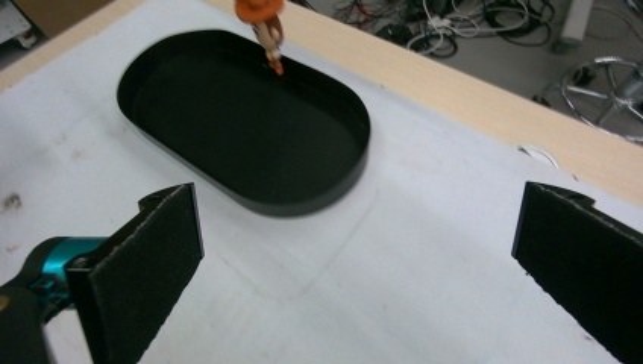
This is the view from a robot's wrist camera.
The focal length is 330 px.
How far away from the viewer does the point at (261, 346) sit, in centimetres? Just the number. 24.3
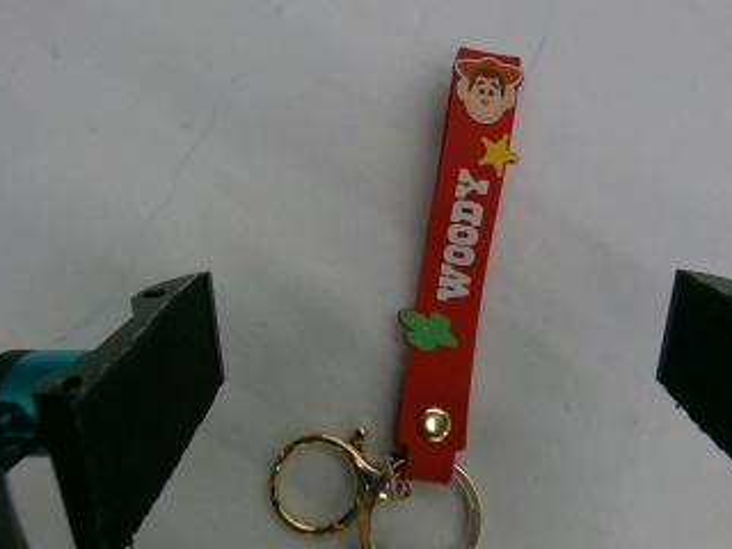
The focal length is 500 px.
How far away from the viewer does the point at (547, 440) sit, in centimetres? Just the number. 12.2
